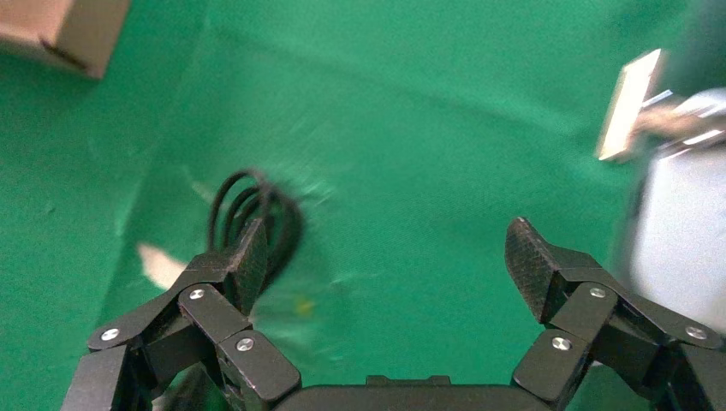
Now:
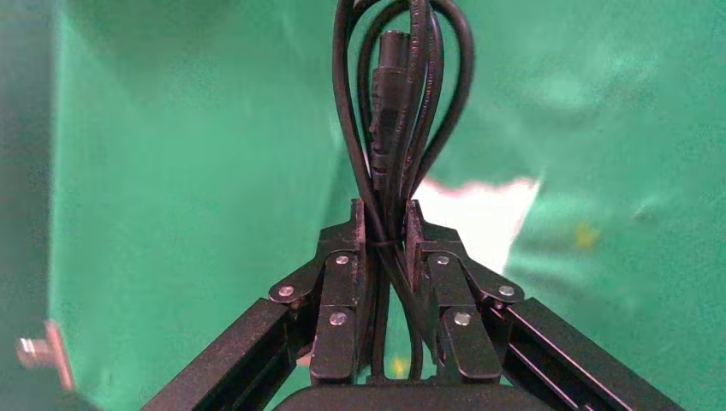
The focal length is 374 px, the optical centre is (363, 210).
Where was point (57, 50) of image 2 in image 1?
out of view
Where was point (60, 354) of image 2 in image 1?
out of view
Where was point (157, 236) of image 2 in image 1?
out of view
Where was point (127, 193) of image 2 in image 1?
out of view
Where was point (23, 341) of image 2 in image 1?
out of view
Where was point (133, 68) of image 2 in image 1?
out of view
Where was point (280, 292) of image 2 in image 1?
on the gripper
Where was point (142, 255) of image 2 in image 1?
out of view
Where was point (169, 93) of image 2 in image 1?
out of view
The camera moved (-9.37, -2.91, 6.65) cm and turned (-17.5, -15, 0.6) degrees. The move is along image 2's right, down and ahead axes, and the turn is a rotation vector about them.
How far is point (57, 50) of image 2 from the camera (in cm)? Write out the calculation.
In image 1: out of view, so can't triangulate
Depth ≈ 30.3 cm
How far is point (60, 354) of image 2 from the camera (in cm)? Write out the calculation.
In image 1: out of view, so can't triangulate
Depth ≈ 39.5 cm
